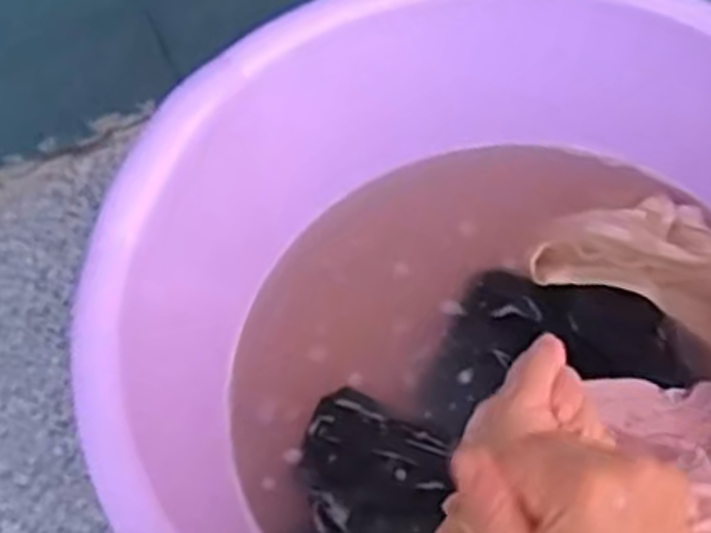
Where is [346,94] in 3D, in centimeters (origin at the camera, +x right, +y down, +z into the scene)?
(0.0, -12.4, 77.4)

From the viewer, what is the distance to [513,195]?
84.8 cm

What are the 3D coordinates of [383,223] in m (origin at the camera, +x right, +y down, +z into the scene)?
(0.029, -0.033, 0.844)

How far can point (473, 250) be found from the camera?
821 mm

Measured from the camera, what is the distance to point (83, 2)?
877 mm

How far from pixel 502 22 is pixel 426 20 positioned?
60 mm

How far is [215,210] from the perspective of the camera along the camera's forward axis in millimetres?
735

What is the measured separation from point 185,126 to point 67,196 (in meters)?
0.29

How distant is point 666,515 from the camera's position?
0.33 m

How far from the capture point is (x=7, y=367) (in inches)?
34.58

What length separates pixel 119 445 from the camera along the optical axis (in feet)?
2.05

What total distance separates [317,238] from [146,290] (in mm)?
186

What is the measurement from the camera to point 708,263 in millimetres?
786

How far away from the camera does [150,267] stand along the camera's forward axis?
0.69 m

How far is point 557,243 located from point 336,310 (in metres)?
0.19

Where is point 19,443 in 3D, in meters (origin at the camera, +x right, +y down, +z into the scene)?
(-0.263, 0.148, 0.845)
